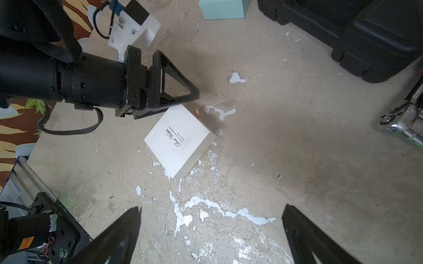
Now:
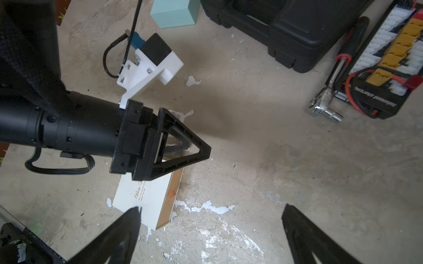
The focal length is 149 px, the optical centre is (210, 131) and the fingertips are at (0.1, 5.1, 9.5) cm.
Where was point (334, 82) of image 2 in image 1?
[418, 98]
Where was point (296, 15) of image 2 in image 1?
[388, 15]
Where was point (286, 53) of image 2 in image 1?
[360, 58]
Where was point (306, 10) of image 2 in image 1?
[401, 10]
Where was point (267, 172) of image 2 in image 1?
[318, 189]
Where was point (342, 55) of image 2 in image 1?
out of view
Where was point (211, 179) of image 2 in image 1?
[250, 185]
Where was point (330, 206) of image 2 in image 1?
[397, 242]
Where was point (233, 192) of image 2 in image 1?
[275, 204]
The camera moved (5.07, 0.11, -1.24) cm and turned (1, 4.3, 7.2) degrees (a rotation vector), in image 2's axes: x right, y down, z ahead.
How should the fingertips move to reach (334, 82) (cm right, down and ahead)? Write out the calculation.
In image 1: (418, 98)
Lens distortion: small
Corrected for the turn = (418, 98) rotated by (-1, -4.3, -7.2) degrees = (382, 81)
Disparity in x = 382 − 334 = 48 px
Pixels from centre = 382 − 210 = 172 px
Depth = (focal length × move right − pixels from centre × move ahead) ÷ disparity = (149 × 5.07 − 172 × (-1.24)) ÷ 48 = (755.43 − (-213.28)) ÷ 48 = 968.71 ÷ 48 = 20.2 cm
Right of the camera ≈ 16.9 cm
Down from the camera ≈ -6.2 cm
Offset = (right, down, depth) − fingertips = (16.9, -6.2, 20.2) − (0.1, 5.1, 9.5) = (16.8, -11.3, 10.7) cm
Between the fingers? no
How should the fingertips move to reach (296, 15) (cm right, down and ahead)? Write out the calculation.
In image 1: (388, 15)
Lens distortion: small
Corrected for the turn = (388, 15) rotated by (-1, -4.3, -7.2) degrees = (347, 9)
Disparity in x = 347 − 296 = 51 px
Pixels from centre = 347 − 210 = 137 px
Depth = (focal length × move right − pixels from centre × move ahead) ÷ disparity = (149 × 5.07 − 137 × (-1.24)) ÷ 51 = (755.43 − (-169.88)) ÷ 51 = 925.31 ÷ 51 = 18.1 cm
Right of the camera ≈ 10.6 cm
Down from the camera ≈ -13.1 cm
Offset = (right, down, depth) − fingertips = (10.6, -13.1, 18.1) − (0.1, 5.1, 9.5) = (10.5, -18.2, 8.6) cm
Between the fingers? no
